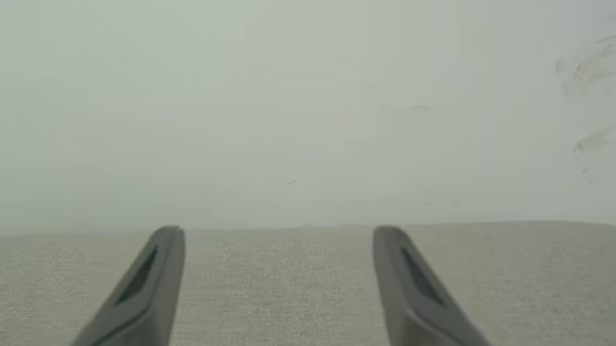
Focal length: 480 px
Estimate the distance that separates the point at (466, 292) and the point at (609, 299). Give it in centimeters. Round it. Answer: 10cm
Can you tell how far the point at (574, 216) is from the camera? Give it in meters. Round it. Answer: 0.64m
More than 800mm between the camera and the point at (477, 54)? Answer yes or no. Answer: No
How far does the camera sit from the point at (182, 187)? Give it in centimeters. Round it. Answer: 62cm
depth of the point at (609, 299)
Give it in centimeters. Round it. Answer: 35cm
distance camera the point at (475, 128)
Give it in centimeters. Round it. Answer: 59cm
